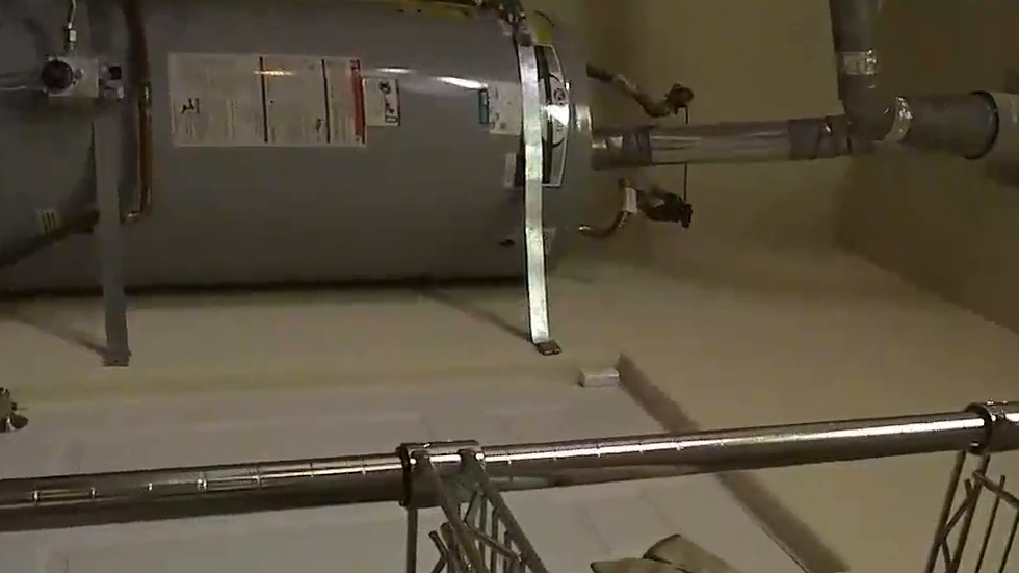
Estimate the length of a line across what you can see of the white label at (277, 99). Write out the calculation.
Real size: about 38.2 cm
Opposite edges: (170, 99), (367, 99)
Size in pixels = 367 - 170 = 197 px
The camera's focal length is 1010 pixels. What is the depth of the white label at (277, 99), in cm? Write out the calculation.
Depth = focal length * real size / size in pixels = 1010 * 38.2 / 197 = 195.8 cm
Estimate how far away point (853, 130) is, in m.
2.292
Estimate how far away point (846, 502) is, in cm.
162.2
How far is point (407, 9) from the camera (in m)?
2.119
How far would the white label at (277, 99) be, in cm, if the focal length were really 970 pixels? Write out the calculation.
Depth = focal length * real size / size in pixels = 970 * 38.2 / 197 = 188.1 cm
